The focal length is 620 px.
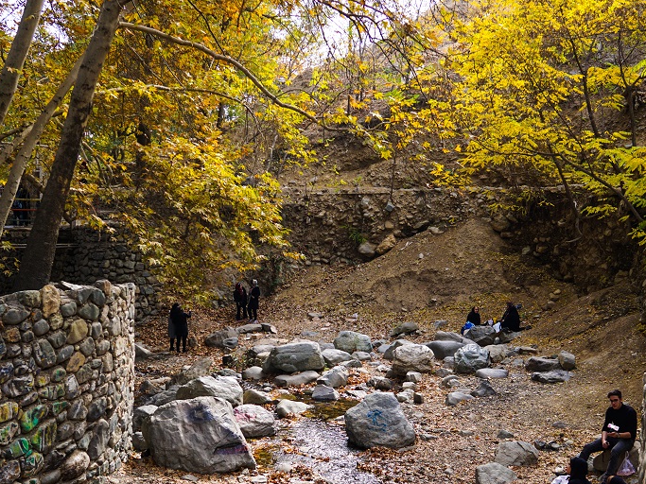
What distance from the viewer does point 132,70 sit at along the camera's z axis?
11.3 metres

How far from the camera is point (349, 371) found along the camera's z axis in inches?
485

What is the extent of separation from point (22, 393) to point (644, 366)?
887 cm

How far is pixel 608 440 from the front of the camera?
20.9 ft

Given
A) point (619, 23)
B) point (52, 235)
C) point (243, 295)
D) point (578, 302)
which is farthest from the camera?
point (243, 295)

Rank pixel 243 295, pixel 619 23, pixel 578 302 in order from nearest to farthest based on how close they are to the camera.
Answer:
pixel 619 23
pixel 578 302
pixel 243 295

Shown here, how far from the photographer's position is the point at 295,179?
79.1 feet

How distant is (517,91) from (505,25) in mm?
1618

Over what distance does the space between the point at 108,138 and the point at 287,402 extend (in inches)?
272

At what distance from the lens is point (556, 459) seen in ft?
24.3

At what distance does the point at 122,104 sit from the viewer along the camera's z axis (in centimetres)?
1073

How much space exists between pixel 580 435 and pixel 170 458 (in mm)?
5203

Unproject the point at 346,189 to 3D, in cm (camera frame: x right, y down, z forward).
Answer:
(85, -190, 2269)

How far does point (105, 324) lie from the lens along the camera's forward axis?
22.9 feet

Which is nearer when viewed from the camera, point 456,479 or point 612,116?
point 456,479

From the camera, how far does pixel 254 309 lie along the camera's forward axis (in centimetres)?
1743

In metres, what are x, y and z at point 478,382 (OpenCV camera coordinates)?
(2.73, 2.48, 10.97)

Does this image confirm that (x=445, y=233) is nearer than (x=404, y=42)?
No

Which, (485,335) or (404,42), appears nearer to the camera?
(404,42)

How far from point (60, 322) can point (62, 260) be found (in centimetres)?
1214

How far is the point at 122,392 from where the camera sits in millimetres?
7491

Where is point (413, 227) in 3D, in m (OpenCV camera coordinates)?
(3.05, -0.49, 21.03)

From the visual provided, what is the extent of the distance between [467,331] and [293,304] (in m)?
6.44
